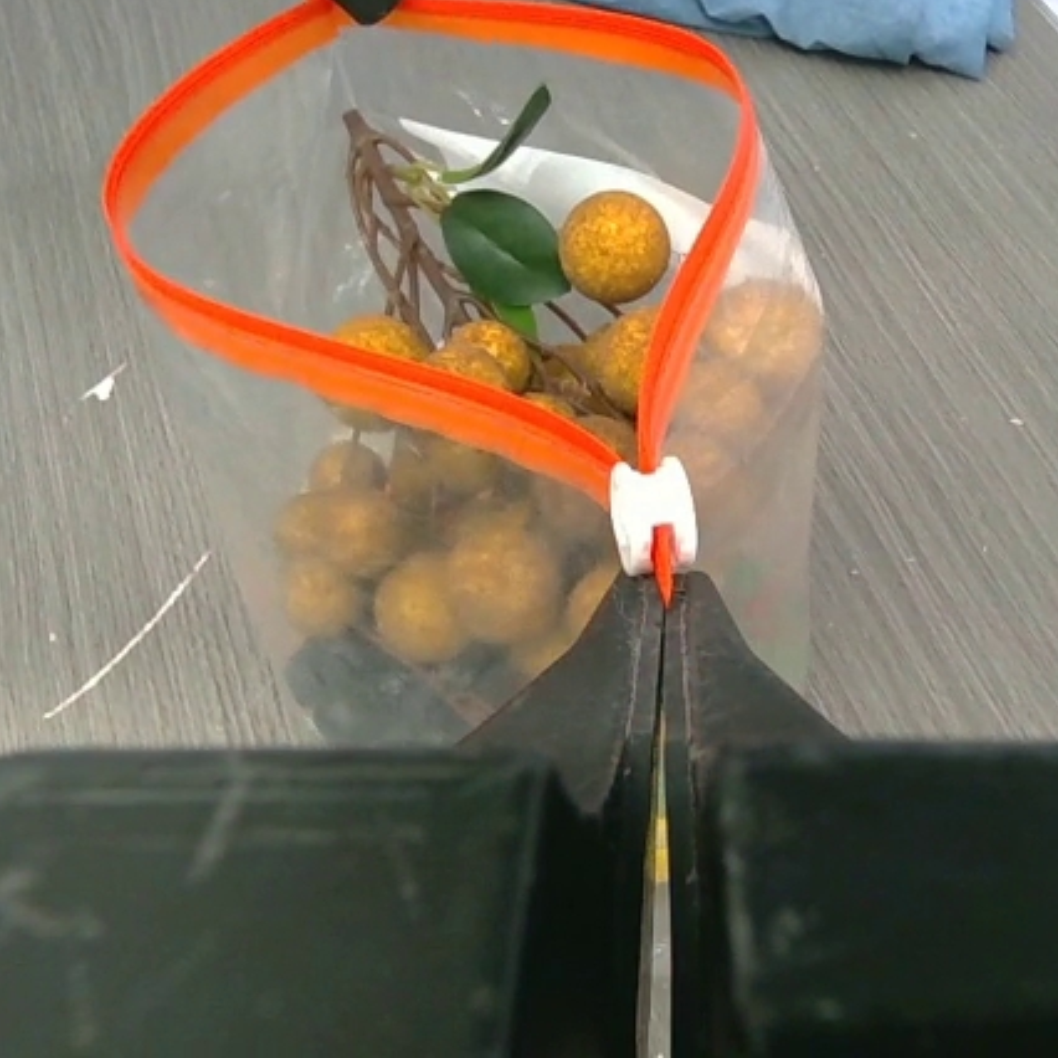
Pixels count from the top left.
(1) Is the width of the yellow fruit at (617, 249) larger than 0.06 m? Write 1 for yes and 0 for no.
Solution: 0
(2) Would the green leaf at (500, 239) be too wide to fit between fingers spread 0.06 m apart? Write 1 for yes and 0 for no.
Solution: 0
